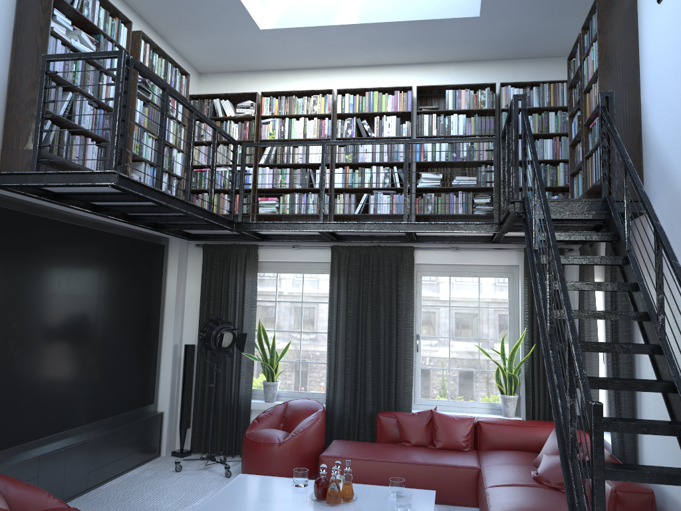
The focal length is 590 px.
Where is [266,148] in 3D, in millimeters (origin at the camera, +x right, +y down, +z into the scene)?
(-887, -1002, 7046)

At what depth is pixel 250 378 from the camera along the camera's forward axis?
6647mm

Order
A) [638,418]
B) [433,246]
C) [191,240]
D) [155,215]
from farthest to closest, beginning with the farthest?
[191,240] > [433,246] > [155,215] > [638,418]

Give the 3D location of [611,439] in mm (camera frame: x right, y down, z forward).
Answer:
(2199, 1684, 4783)

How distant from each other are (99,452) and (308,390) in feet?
7.50

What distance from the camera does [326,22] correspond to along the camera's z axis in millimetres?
6005

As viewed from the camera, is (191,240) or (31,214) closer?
(31,214)

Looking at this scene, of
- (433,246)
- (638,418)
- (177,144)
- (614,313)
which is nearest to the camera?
(614,313)

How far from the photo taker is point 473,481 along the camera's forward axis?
5.13 m

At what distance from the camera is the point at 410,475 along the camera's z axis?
5226mm

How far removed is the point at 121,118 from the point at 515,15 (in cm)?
382

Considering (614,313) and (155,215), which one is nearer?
(614,313)

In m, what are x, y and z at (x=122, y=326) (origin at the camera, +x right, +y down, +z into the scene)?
(-2.18, 0.94, 5.87)

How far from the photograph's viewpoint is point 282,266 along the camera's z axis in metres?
6.96

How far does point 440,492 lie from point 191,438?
2998mm

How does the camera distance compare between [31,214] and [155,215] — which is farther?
[155,215]

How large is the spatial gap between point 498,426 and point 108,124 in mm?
4582

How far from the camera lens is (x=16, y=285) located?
14.6 feet

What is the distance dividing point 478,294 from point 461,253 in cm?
49

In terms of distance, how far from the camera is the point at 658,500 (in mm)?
3991

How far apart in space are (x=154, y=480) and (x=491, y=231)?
3.97 meters

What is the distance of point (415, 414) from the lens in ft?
19.2

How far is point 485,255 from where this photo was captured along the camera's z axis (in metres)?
6.43
